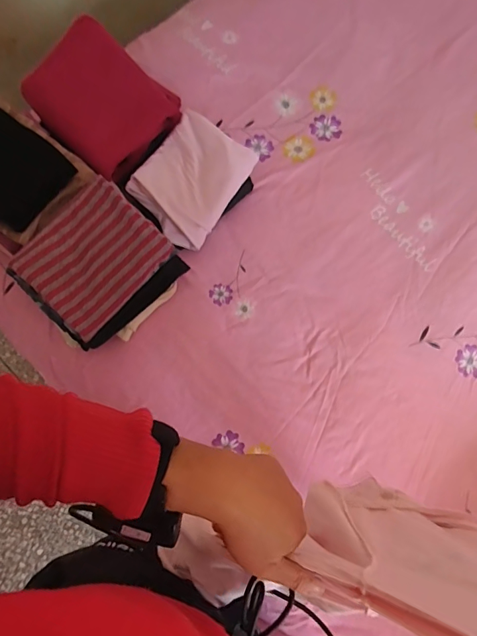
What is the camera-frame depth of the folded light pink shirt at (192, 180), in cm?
80.7
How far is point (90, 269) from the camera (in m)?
0.671
